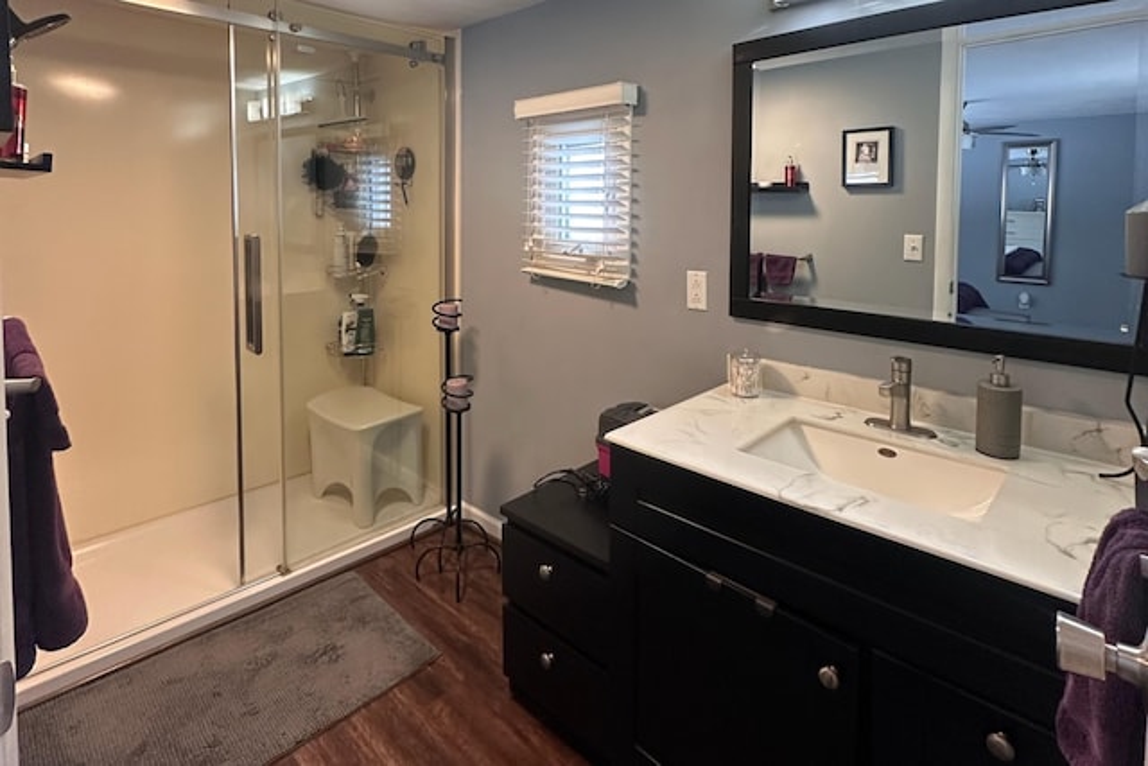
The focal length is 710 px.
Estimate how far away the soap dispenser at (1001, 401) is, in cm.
147.5
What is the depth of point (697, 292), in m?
2.13
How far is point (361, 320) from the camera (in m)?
3.16
